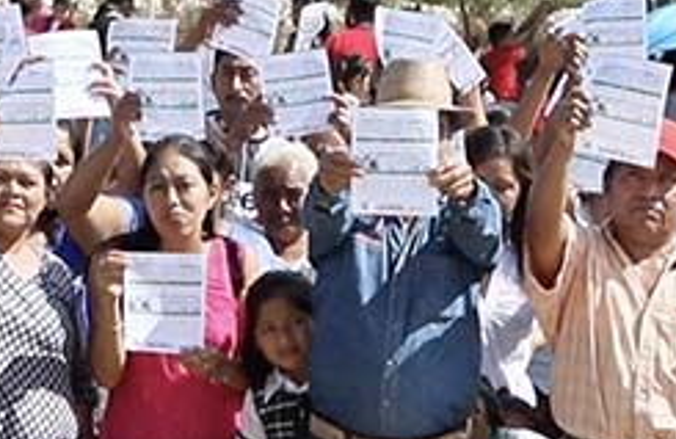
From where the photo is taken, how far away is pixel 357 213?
6.51 meters

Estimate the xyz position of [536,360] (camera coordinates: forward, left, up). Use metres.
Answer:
(7.41, -0.59, -0.42)

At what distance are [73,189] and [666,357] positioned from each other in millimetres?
1791

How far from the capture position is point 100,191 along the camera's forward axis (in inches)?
285

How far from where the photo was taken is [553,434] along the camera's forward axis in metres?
7.16

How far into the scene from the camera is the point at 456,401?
6.56 metres

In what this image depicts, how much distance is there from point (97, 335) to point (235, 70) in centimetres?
178

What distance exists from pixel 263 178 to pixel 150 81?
66 cm

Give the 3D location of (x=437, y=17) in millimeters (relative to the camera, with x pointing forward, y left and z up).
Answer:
(6991, -279, 564)

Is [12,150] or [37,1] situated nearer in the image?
[12,150]

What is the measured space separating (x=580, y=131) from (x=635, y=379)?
26.9 inches

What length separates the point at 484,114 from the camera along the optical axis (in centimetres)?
817

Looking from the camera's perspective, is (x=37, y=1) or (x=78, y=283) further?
(x=37, y=1)

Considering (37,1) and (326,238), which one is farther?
(37,1)

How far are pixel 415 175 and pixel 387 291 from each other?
36 centimetres

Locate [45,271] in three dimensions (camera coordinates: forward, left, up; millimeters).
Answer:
(6965, 811, -146)

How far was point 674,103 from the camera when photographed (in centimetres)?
1033

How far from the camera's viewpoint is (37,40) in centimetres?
706

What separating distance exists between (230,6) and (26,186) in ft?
4.53

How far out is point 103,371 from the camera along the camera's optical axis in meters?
6.95

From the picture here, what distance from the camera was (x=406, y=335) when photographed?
6513mm
